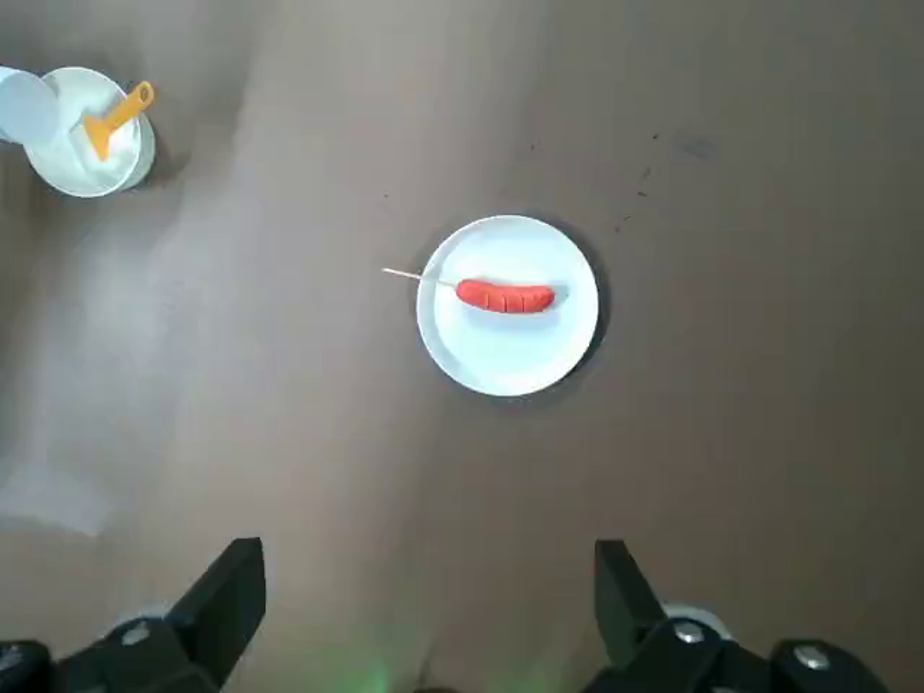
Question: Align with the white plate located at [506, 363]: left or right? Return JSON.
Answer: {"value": "right"}

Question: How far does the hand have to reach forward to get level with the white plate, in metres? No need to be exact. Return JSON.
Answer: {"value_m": 0.44}

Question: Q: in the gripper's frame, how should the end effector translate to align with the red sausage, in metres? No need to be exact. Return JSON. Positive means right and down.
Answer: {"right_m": 0.05, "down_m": -0.06}

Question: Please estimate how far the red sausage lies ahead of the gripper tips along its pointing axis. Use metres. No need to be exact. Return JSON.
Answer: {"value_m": 0.41}

